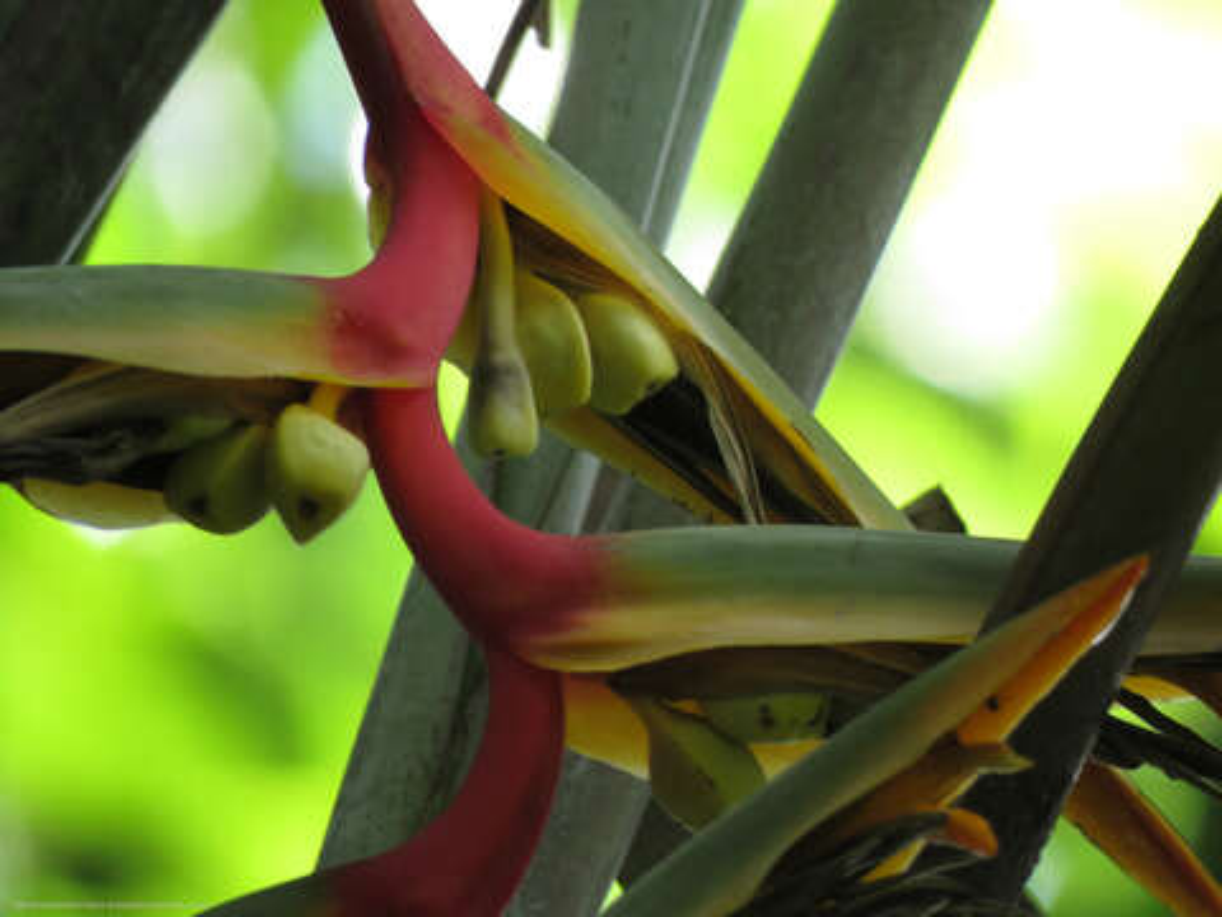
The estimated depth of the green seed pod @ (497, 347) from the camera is 14 inches.
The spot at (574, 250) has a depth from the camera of 14 inches.
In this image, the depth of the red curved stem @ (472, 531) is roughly 13 inches.
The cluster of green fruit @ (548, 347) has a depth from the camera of 14 inches.
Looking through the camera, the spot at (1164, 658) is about 12 inches away.
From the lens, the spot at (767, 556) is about 12 inches away.
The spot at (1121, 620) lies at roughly 11 inches from the camera.
